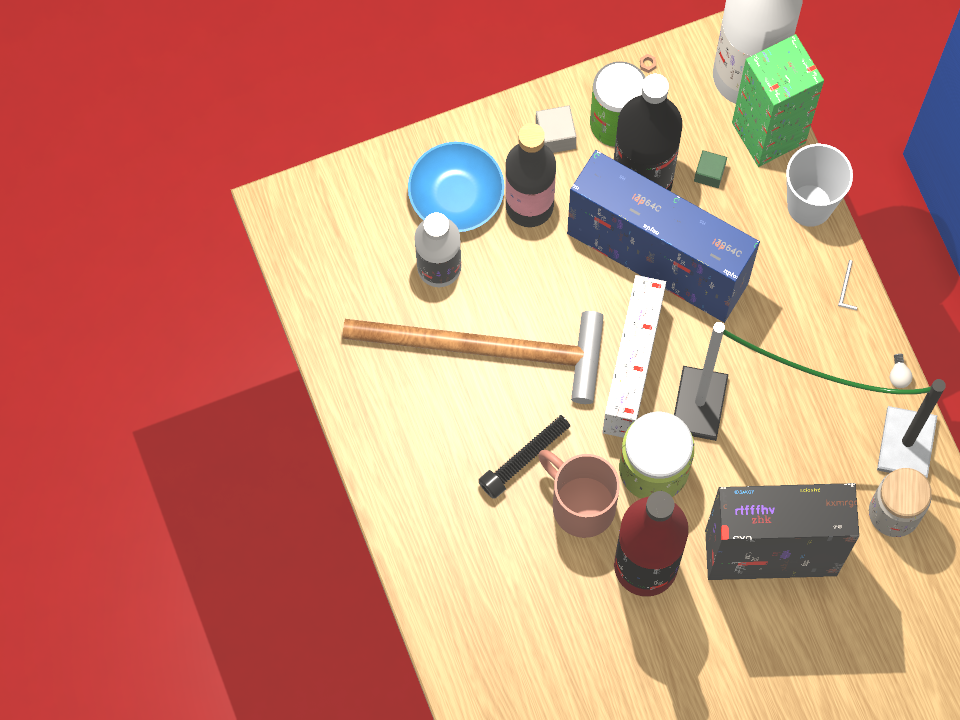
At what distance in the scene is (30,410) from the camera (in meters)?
4.17

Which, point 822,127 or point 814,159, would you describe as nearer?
point 814,159

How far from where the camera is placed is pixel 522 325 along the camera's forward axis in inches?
128.84

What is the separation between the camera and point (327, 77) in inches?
170.42

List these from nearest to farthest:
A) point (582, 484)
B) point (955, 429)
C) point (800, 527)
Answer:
1. point (800, 527)
2. point (582, 484)
3. point (955, 429)

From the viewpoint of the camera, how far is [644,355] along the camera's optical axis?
3169 millimetres

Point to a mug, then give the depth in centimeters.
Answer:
(582, 492), 320.7 centimeters

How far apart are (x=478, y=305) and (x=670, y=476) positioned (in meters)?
0.35

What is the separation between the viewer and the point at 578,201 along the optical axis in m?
3.18

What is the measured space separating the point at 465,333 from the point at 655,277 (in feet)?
0.79

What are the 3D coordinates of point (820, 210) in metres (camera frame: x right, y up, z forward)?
(0.409, 0.179, 3.226)

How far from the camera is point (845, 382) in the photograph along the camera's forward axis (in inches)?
119.64

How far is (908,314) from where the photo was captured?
4205 millimetres

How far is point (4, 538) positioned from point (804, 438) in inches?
56.51

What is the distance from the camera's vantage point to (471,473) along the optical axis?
126.74 inches

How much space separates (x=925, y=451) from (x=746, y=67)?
50.5 cm

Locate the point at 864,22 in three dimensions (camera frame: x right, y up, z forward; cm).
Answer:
(62.2, 54.6, 434.9)

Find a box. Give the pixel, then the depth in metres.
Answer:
(777, 100), 3.138 metres

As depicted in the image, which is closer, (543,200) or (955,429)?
(543,200)
